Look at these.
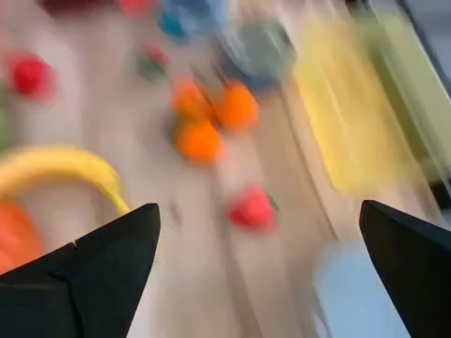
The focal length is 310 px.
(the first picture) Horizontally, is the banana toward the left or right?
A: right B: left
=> B: left
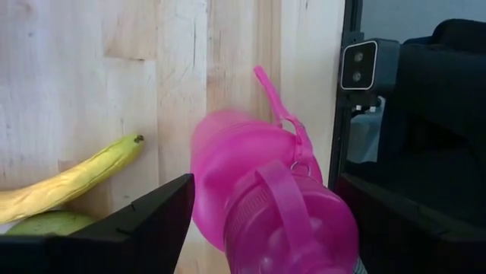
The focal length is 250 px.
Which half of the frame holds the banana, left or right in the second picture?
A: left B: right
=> A: left
